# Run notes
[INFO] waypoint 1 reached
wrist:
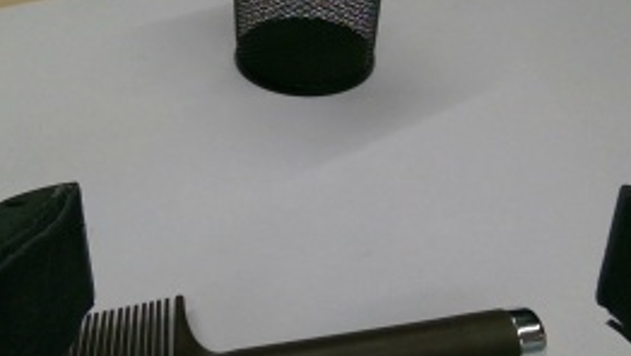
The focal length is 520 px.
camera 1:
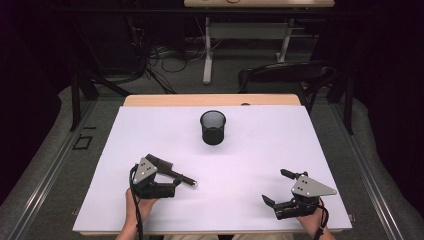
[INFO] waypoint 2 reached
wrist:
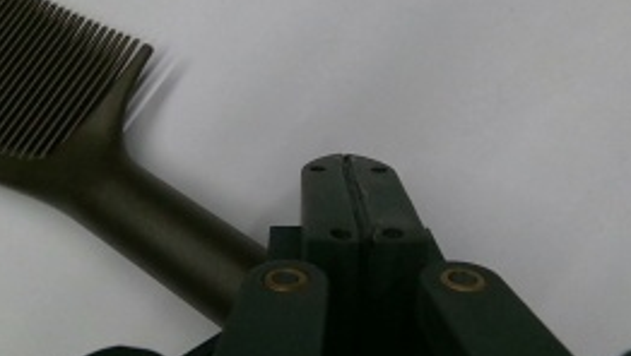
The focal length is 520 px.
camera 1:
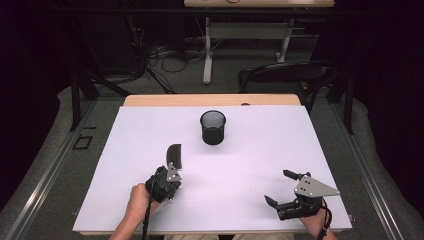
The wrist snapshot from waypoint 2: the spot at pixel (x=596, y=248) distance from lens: 11 centimetres.
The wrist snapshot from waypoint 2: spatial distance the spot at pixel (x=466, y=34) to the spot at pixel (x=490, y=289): 7 centimetres.
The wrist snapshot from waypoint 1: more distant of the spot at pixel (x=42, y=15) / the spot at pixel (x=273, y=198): The spot at pixel (x=42, y=15).
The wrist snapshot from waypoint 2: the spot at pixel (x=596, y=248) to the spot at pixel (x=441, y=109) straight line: 4 centimetres.
